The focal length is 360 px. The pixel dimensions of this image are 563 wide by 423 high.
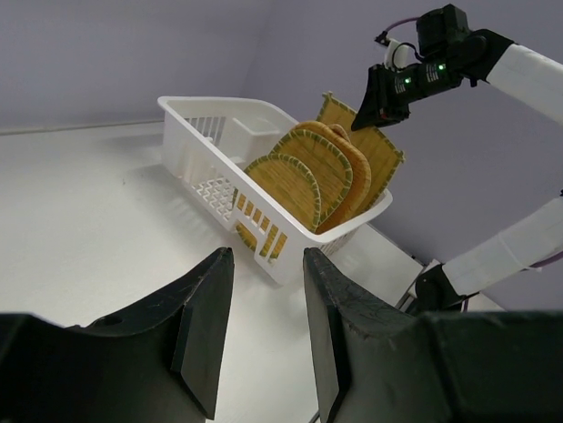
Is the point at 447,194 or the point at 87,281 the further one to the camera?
the point at 447,194

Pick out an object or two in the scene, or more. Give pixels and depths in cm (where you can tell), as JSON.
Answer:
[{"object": "plates", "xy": [306, 182], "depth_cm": 59.0}, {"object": "rack", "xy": [206, 136]}]

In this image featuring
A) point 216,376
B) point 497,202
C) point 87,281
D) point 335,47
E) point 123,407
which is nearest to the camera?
point 123,407

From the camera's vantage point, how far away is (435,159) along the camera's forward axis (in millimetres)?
807

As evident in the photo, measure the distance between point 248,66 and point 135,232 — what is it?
0.658 meters

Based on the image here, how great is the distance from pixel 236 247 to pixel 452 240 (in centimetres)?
52.3

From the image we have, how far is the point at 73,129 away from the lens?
0.722 m

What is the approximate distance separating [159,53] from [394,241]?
72.2cm

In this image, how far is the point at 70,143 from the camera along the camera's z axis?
0.685 meters

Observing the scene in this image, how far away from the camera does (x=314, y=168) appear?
0.646 meters

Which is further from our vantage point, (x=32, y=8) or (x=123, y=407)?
(x=32, y=8)

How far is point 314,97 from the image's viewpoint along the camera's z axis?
3.128ft

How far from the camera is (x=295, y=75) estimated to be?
0.969 metres

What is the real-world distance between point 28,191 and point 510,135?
0.875 metres

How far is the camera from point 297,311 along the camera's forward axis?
1.875 ft

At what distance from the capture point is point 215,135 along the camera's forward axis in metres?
0.788

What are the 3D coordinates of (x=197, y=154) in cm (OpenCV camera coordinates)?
(-15.7, -10.8, 67.0)

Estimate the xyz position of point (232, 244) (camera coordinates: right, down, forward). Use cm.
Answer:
(-8.8, 5.9, 63.8)
